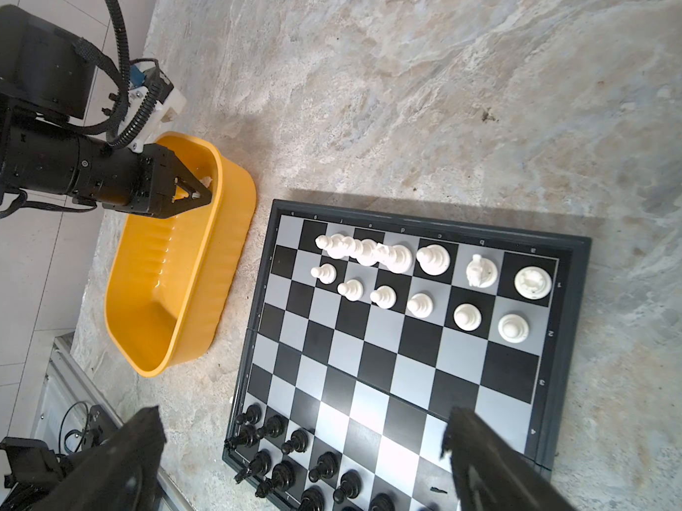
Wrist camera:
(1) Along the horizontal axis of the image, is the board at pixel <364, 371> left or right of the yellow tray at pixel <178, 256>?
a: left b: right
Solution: b
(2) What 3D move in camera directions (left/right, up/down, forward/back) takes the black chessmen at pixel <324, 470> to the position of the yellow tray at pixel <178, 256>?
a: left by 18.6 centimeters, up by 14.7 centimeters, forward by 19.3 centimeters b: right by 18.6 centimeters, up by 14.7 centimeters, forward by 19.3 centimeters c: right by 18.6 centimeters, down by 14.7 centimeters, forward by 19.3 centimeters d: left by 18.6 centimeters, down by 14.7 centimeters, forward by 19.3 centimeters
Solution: a
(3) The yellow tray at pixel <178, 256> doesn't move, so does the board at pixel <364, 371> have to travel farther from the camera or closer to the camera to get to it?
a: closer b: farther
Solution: b
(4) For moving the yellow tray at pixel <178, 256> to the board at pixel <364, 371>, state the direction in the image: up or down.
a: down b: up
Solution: a
